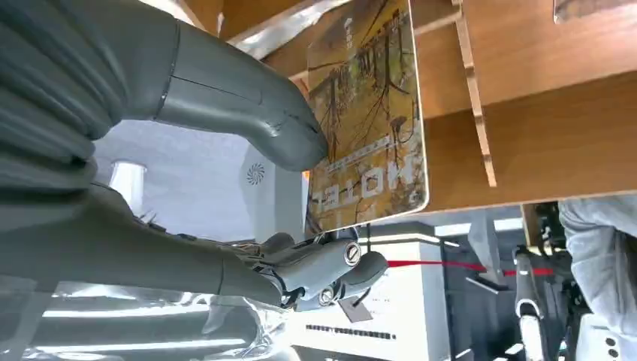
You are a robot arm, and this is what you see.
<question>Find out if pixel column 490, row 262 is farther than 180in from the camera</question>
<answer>nope</answer>
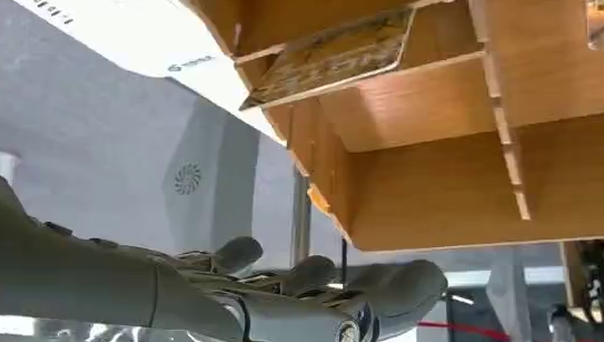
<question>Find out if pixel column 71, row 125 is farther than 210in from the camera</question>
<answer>nope</answer>
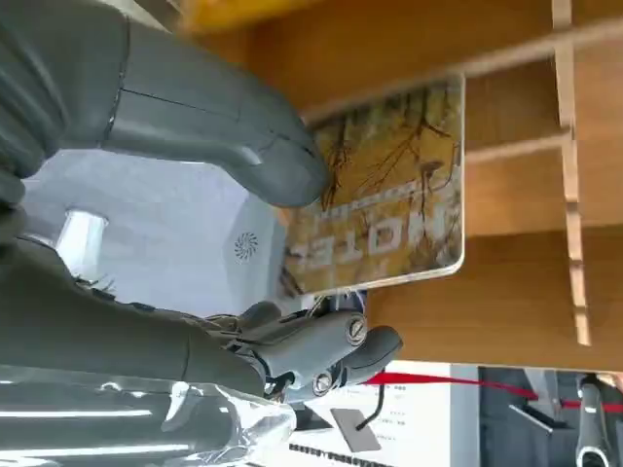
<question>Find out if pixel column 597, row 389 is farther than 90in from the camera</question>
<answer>nope</answer>
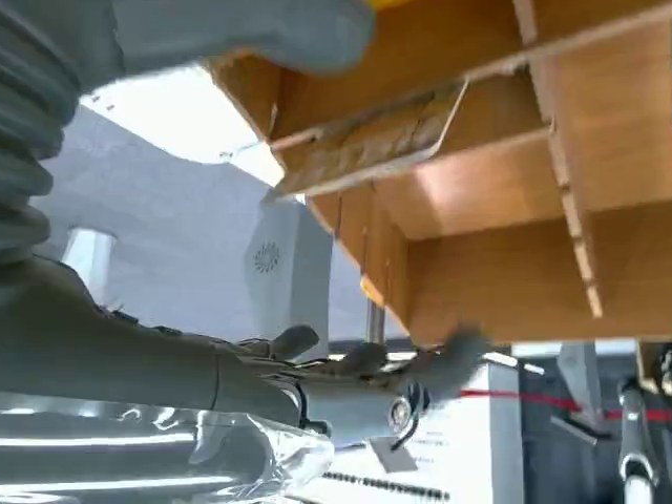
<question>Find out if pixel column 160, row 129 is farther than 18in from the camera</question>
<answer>nope</answer>
